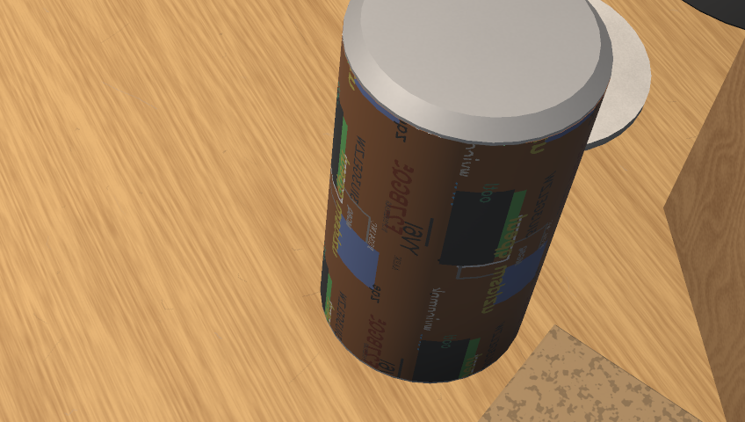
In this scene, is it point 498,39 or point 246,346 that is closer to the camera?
point 498,39

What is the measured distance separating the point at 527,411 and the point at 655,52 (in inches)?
7.28

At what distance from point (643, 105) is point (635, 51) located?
0.092 ft

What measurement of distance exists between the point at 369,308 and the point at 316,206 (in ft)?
0.240

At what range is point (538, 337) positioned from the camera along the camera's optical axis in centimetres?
36.4

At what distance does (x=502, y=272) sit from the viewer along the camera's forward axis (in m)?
0.303

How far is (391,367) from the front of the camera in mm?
342

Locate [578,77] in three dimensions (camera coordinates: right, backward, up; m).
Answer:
(0.048, -0.264, 0.031)

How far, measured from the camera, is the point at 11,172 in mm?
386

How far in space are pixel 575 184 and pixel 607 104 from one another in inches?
1.54

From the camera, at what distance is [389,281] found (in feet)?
1.011

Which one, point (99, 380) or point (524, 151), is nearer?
point (524, 151)

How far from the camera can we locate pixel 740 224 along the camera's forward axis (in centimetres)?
33.9

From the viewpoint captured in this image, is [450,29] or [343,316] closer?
[450,29]

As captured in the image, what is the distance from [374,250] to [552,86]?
0.069 meters

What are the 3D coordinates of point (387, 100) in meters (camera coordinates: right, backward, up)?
(0.004, -0.259, 0.025)

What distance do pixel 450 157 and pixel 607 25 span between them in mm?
211

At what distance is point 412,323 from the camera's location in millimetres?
320

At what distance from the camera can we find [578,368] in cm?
33.3

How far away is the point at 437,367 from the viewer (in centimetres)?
33.9

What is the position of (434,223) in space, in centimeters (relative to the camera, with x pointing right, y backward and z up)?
(1.5, -28.2, -0.3)
